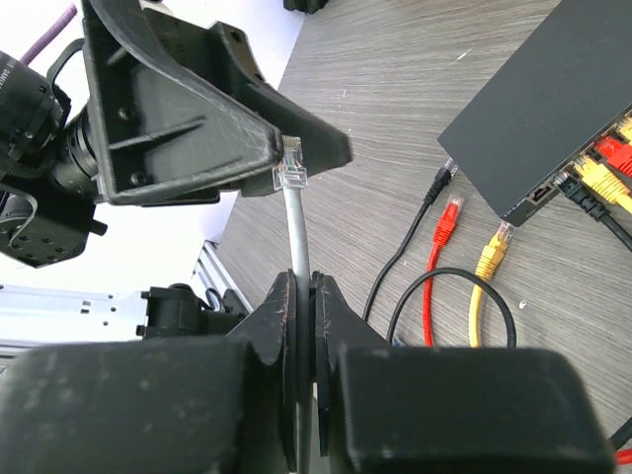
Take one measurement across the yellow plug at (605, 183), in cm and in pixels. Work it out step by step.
True span ≈ 1.3 cm
Edges: (598, 194), (613, 175)
Span in the image = √((613 - 598)² + (194 - 175)²) = 24 px
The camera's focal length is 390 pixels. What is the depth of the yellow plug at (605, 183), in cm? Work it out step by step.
Depth = focal length × true span / span in the image = 390 × 1.3 / 24 = 21.1 cm
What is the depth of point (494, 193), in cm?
27.0
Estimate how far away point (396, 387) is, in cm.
3.3
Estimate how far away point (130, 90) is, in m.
0.17
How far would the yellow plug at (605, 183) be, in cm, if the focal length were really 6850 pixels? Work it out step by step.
Depth = focal length × true span / span in the image = 6850 × 1.3 / 24 = 371.0 cm
